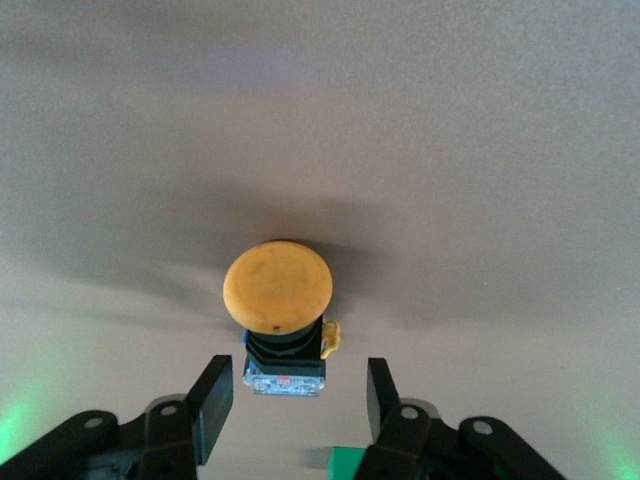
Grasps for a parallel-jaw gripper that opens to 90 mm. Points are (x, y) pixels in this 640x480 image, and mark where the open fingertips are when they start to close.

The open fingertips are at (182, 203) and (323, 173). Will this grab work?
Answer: No

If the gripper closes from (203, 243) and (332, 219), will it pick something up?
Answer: No

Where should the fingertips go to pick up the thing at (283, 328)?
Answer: [[220, 269], [343, 251]]

